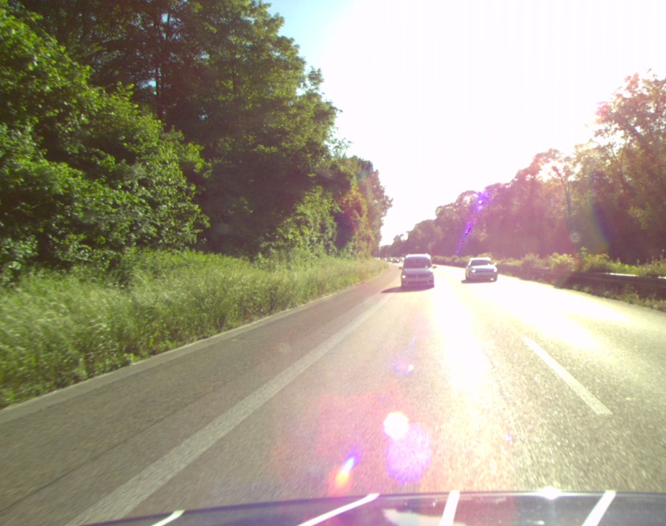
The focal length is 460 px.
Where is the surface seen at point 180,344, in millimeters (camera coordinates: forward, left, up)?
(10210, 2777, -1618)

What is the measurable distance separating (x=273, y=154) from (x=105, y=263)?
39.5 feet

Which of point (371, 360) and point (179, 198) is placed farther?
point (179, 198)

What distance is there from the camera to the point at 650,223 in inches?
1556

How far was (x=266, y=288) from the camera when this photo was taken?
14716 millimetres

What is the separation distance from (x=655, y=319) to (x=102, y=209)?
1436cm

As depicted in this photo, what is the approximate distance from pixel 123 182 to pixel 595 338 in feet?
41.0

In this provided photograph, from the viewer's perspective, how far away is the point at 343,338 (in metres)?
10.3

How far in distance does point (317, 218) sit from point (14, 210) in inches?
1087

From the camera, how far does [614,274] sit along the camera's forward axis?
15672 mm

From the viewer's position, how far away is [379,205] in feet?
262

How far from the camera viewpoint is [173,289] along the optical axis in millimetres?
12024

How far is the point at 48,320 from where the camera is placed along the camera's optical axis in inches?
325

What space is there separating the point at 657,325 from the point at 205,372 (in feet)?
30.0

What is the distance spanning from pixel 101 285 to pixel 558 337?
10611 mm

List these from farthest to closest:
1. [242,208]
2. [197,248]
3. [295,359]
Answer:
[242,208]
[197,248]
[295,359]

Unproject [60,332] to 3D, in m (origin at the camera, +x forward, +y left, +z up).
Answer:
(7.99, 3.73, -1.01)

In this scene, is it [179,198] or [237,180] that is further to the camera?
[237,180]

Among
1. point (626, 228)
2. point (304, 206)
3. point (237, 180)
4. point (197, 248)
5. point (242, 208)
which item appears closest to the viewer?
point (197, 248)

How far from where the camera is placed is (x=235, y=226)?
70.2ft

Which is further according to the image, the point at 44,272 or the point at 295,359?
the point at 44,272

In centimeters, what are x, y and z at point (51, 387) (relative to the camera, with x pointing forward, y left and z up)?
(735, 353, -166)

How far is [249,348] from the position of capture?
983 cm
